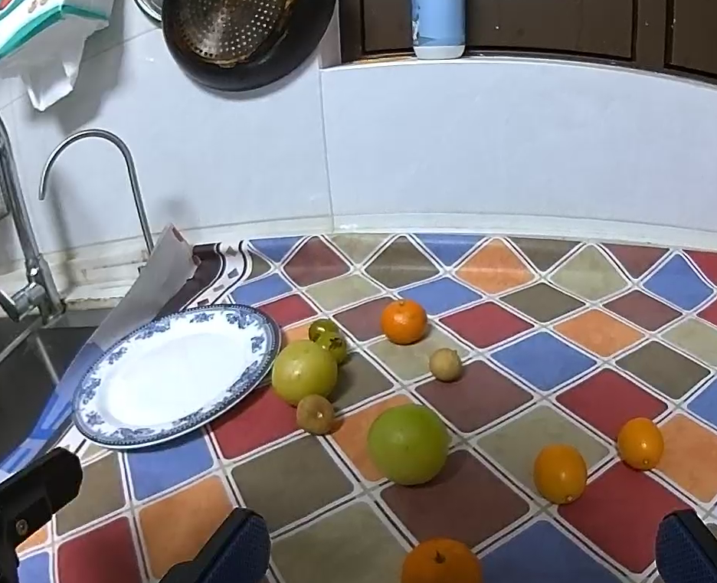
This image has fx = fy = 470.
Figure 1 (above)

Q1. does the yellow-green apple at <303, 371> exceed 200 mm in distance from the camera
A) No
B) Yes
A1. B

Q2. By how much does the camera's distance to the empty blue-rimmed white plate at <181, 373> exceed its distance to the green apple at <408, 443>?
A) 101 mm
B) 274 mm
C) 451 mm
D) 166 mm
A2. D

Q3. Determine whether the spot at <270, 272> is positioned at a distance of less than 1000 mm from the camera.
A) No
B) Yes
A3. B

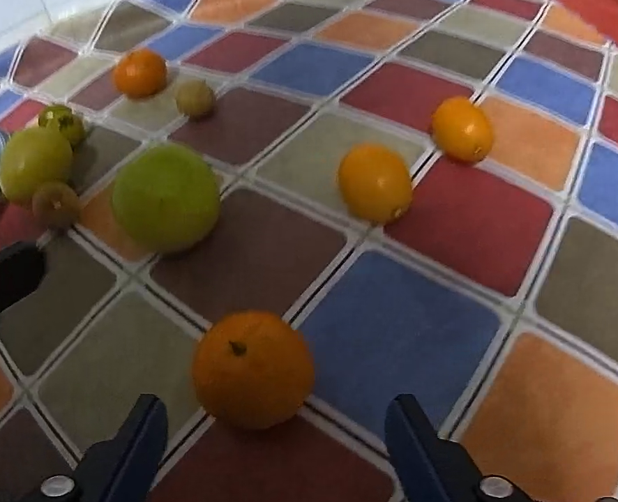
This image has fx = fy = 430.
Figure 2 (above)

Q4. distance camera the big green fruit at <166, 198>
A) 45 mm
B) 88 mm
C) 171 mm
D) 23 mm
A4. C

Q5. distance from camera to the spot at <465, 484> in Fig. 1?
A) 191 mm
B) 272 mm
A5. B

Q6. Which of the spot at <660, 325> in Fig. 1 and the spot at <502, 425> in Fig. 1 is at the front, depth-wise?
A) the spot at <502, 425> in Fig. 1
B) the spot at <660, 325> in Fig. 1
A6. A

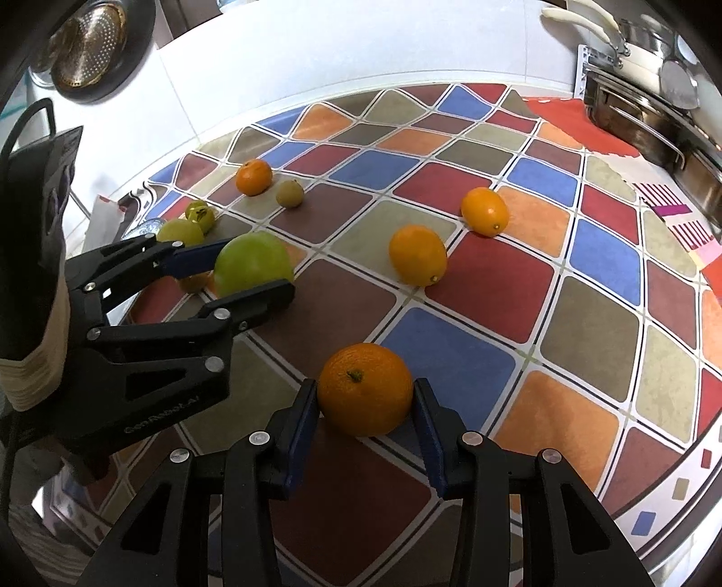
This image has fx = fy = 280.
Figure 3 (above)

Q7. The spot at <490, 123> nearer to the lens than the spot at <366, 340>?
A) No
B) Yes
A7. A

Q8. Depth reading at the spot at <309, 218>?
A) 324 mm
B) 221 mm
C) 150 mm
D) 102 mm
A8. B

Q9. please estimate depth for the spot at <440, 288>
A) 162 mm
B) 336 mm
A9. A

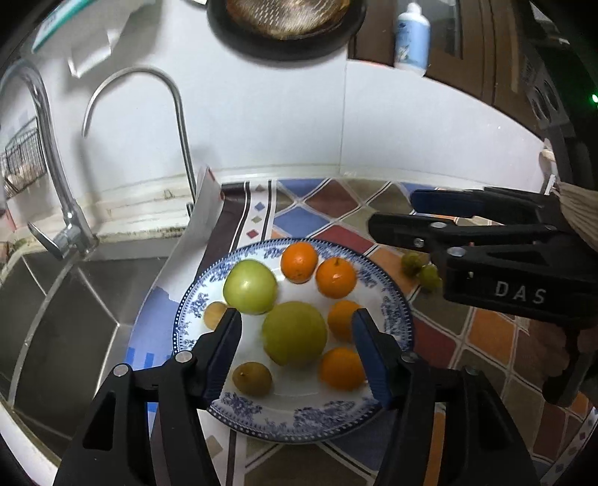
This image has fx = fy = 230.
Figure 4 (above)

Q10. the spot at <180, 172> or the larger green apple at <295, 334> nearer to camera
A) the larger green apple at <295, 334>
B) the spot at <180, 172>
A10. A

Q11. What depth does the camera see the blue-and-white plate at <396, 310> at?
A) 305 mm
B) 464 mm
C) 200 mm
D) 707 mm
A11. C

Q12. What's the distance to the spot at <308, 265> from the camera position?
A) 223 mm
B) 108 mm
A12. A

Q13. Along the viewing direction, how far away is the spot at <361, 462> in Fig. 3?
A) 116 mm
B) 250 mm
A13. A

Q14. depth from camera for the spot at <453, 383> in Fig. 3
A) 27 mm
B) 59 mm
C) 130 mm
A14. C

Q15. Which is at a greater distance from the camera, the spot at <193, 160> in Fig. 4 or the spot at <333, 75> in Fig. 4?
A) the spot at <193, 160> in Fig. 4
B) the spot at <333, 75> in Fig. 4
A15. A

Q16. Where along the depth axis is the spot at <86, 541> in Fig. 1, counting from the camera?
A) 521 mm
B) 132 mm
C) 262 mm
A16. C

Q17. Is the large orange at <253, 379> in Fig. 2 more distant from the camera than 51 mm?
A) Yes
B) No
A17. A

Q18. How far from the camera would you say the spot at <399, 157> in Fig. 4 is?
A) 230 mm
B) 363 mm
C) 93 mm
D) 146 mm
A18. B

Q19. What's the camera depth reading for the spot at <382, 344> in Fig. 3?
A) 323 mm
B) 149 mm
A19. B

